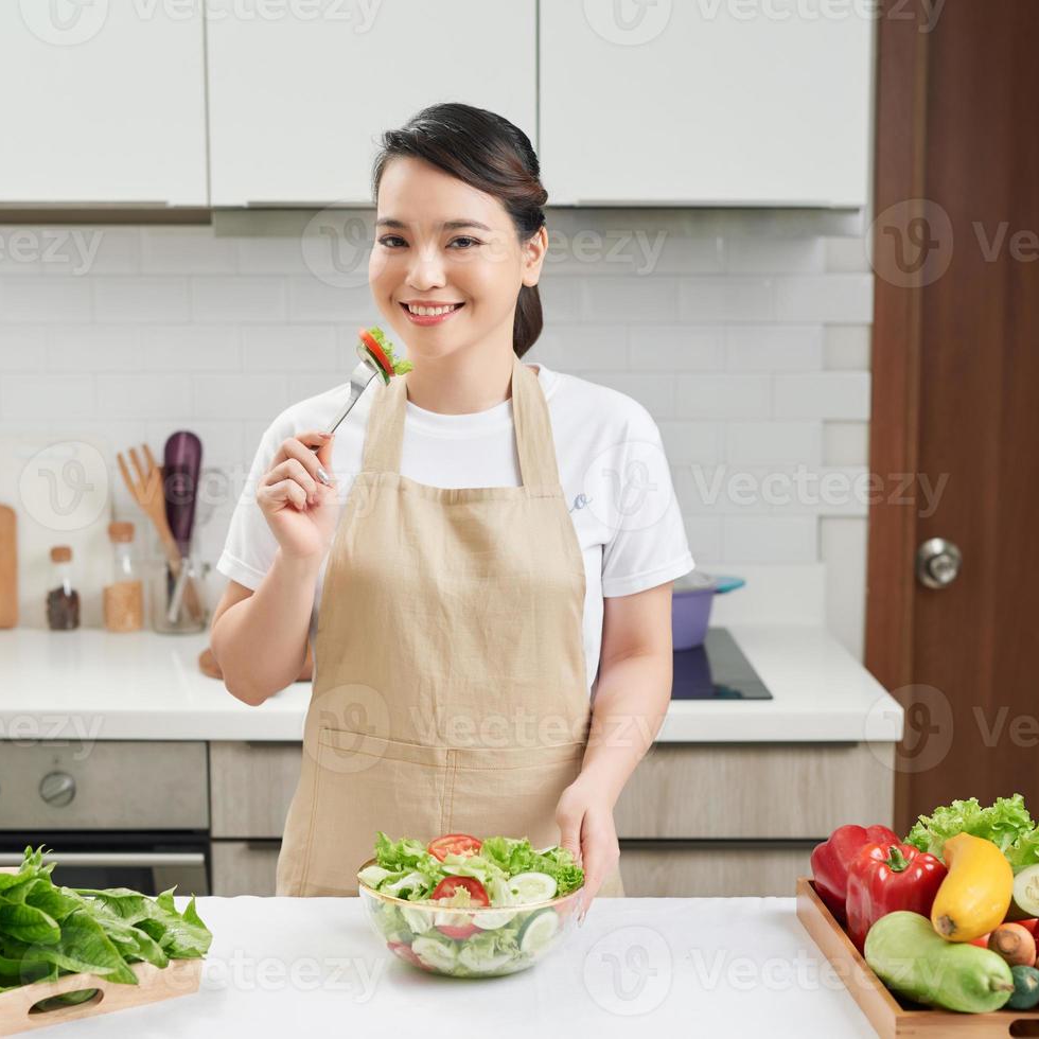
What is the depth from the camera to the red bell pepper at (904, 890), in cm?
129.6
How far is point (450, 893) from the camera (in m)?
1.26
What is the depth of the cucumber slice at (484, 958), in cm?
127.4
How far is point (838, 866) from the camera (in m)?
1.38
